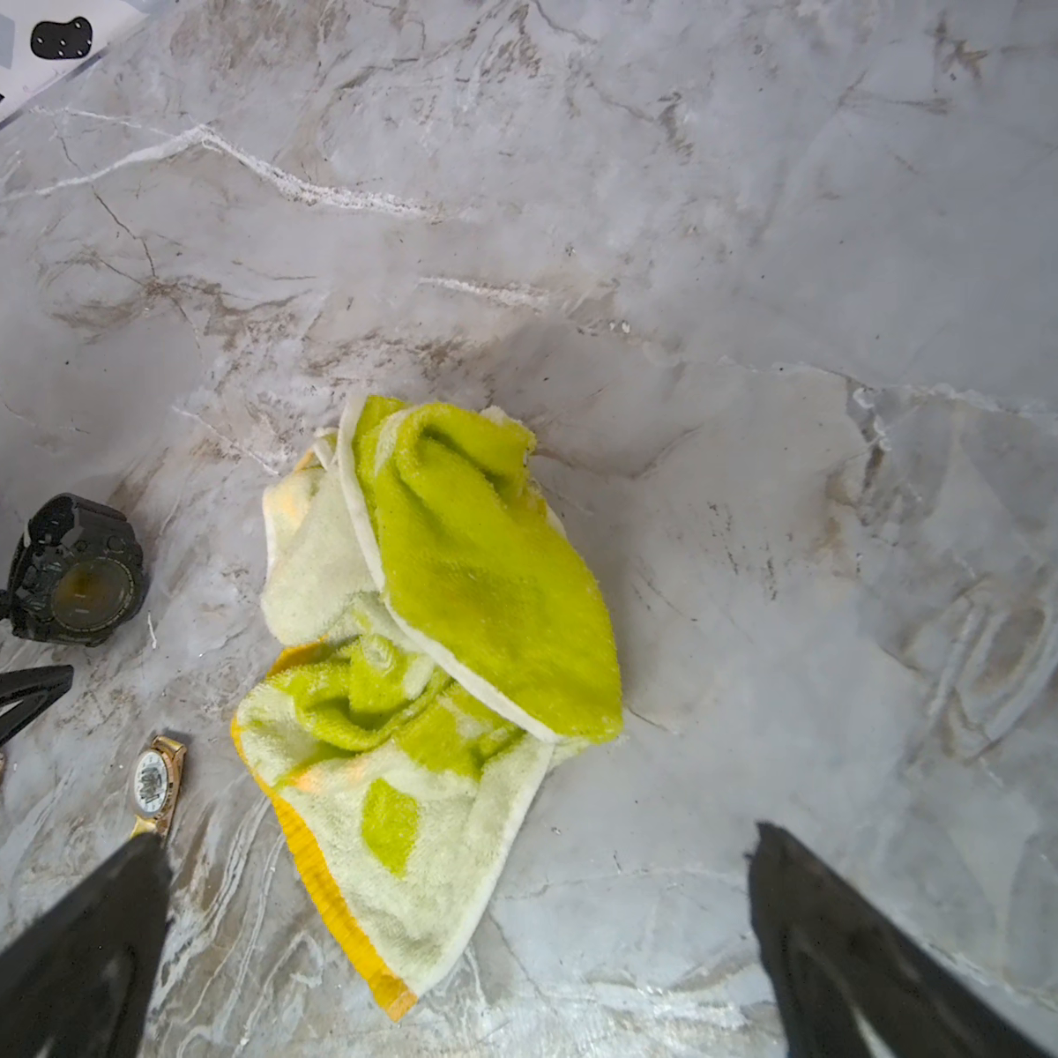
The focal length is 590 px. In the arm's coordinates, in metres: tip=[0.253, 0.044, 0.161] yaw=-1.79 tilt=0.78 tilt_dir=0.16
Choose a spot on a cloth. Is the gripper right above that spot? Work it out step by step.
Cloth: at (443, 681)
Where the gripper would land: (594, 761)
Offset right in the picture ≈ -0.053 m
Offset up in the picture ≈ 0.027 m
Picture right, in the arm's axes = (cos(yaw), sin(yaw)) = (cos(-1.79), sin(-1.79)) = (-0.217, -0.976)
Picture up, in the arm's axes = (-sin(yaw), cos(yaw)) = (0.976, -0.217)
Move = offset right · picture right + offset up · picture up = -0.053 · (-0.217, -0.976) + 0.027 · (0.976, -0.217) = (0.038, 0.046) m
Goal = tip + move = (0.253, 0.044) + (0.038, 0.046) = (0.291, 0.090) m
Distance to move = √(0.038² + 0.046²) = 0.060 m
Lined up (within 0.02 m)? 0.060 ≥ 0.02, so no
